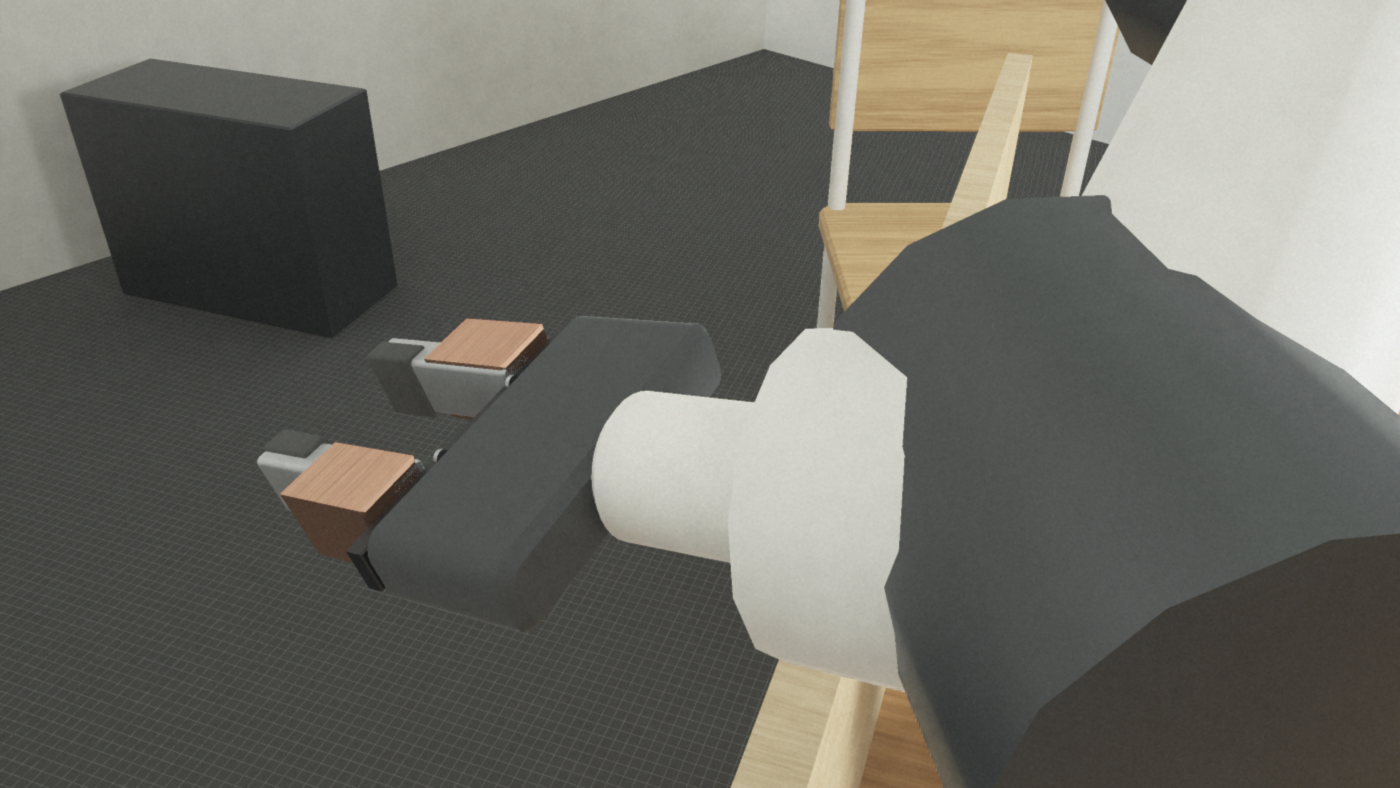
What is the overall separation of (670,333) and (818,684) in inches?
4.64

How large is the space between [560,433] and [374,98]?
2882 mm

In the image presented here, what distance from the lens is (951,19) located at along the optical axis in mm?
1593

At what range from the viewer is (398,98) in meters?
2.976

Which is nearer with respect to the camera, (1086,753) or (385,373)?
(1086,753)

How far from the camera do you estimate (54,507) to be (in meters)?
1.807

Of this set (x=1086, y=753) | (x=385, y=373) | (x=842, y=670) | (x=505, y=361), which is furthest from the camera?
(x=385, y=373)

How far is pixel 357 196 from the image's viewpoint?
2251mm

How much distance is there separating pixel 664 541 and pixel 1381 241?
168 millimetres

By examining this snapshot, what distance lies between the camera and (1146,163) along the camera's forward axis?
239 mm

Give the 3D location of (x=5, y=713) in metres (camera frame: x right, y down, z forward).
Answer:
(-0.934, 0.430, 1.454)

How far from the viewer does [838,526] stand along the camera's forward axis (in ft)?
0.696

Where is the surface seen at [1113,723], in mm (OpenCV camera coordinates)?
(62, 49, 161)

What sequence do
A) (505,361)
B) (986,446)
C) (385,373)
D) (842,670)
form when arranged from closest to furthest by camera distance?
1. (986,446)
2. (842,670)
3. (505,361)
4. (385,373)

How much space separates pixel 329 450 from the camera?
1.021ft

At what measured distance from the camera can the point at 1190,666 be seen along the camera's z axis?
0.514 feet

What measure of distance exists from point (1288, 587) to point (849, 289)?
1.387 m

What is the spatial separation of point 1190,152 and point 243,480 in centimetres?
188.1

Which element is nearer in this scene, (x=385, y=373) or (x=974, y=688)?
(x=974, y=688)

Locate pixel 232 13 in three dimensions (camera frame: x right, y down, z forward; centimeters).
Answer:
(-110.5, -89.9, 255.5)

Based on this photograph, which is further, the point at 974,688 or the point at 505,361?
the point at 505,361

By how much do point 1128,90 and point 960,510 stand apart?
335.6 cm

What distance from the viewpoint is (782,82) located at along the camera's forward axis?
3723 millimetres
